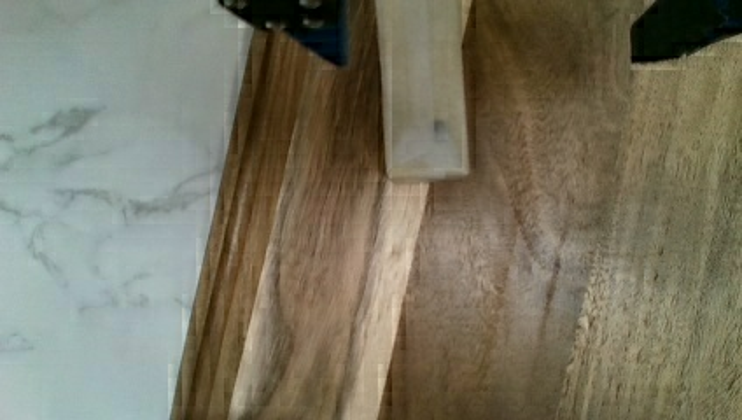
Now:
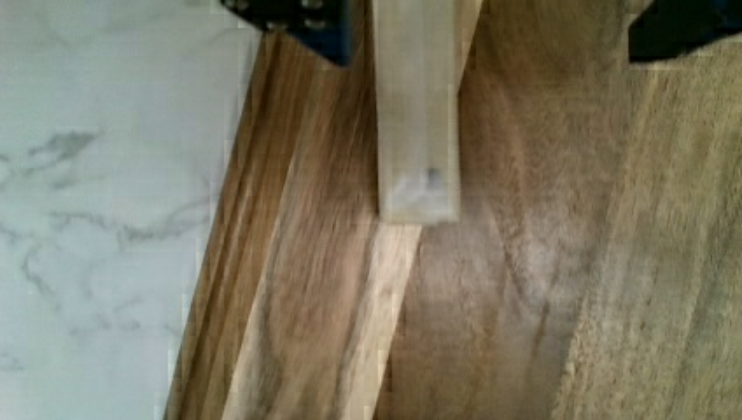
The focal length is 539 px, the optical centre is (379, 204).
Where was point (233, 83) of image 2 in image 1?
[233, 51]
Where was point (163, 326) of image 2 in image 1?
[172, 299]
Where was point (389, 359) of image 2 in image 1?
[401, 317]
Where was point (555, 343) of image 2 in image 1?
[568, 298]
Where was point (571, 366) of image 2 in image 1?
[585, 320]
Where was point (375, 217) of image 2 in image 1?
[381, 178]
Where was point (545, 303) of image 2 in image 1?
[556, 259]
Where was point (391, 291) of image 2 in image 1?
[400, 252]
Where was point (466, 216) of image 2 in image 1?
[474, 171]
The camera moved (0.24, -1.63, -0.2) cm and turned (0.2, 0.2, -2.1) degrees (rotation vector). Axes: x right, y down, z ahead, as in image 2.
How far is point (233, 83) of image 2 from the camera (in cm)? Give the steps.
Match in image 1: (233, 51)
Lens distortion: small
Corrected for the turn = (233, 51) rotated by (-0.2, -0.2, 2.1) degrees = (237, 48)
Parallax in y = 48 − 83 = -35 px
Pixels from centre = 48 − 204 = -156 px
Depth = (focal length × move down − pixels from centre × move ahead) / parallax = (539 × (-1.63) − (-156) × (-0.2)) / (-35) = (-878.57 − 31.2) / (-35) = -909.77 / (-35) = 26.0 cm
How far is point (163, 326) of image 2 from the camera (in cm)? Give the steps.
Match in image 1: (172, 299)
Lens distortion: small
Corrected for the turn = (172, 299) rotated by (-0.2, -0.2, 2.1) degrees = (166, 293)
Parallax in y = 293 − 326 = -33 px
Pixels from centre = 293 − 204 = 89 px
Depth = (focal length × move down − pixels from centre × move ahead) / parallax = (539 × (-1.63) − 89 × (-0.2)) / (-33) = (-878.57 − (-17.8)) / (-33) = -860.77 / (-33) = 26.1 cm
